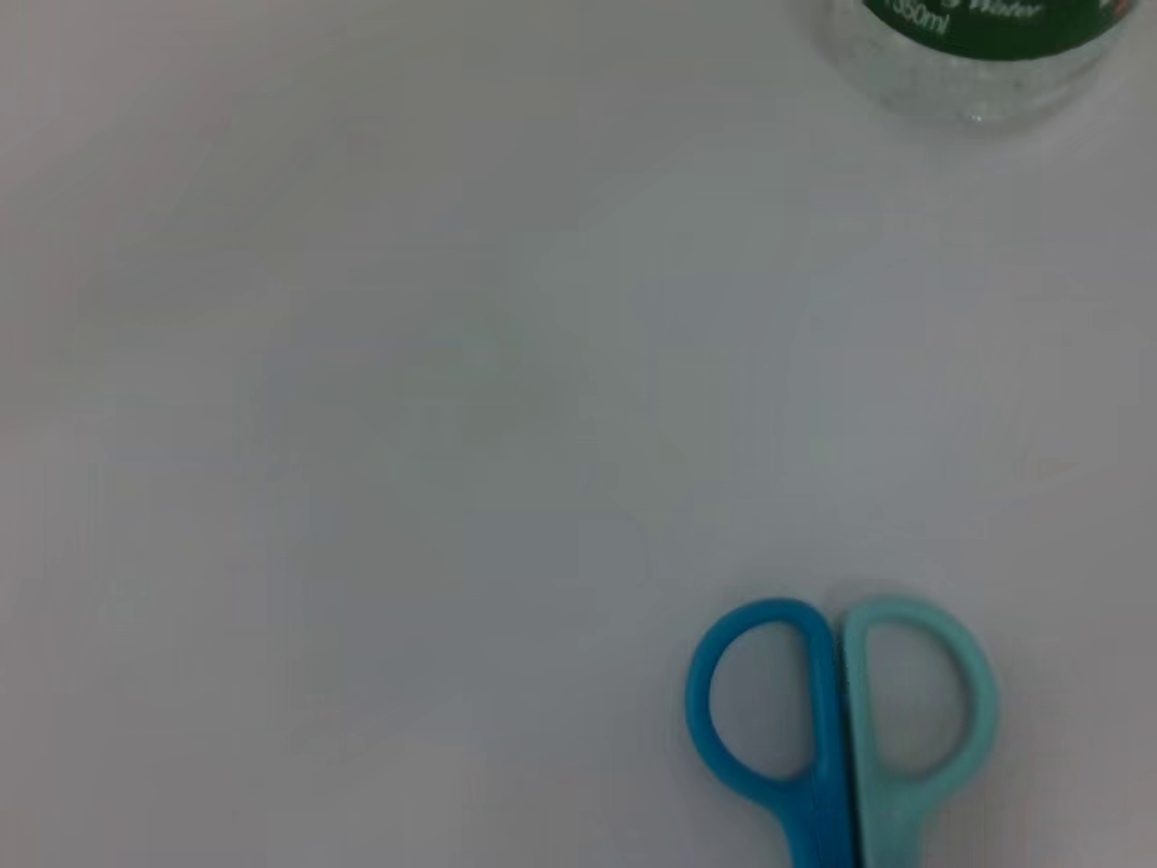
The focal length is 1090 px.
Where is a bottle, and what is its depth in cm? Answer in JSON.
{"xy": [986, 62], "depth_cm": 19.3}
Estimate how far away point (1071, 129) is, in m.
0.22
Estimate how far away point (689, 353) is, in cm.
21.3
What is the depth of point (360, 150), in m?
0.23
